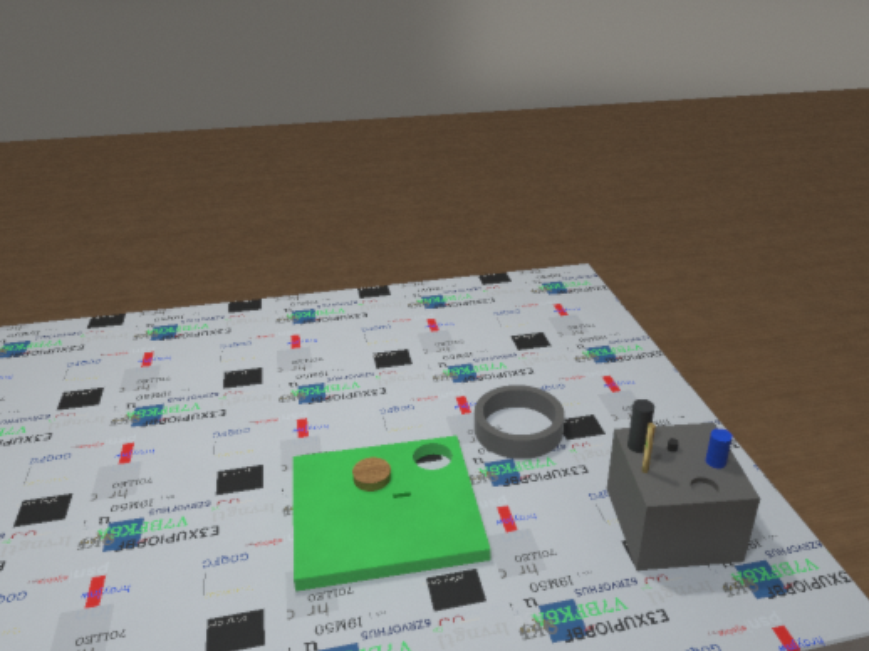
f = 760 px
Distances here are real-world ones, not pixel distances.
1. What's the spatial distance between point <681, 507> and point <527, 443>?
7.3 in
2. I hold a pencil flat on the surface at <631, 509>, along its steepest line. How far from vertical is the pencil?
0 degrees
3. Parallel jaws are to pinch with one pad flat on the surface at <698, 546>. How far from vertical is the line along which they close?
90 degrees
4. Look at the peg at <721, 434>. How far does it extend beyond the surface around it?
1.2 in
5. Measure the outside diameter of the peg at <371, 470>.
1.4 in
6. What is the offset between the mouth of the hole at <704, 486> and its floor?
0.2 in
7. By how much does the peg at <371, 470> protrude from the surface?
0.4 in
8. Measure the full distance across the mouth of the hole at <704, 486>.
0.9 in
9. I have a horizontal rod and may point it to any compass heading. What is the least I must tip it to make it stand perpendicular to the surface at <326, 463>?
90 degrees
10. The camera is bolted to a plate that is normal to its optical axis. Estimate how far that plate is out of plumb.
31 degrees
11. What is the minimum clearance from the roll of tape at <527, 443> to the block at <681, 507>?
2.8 in
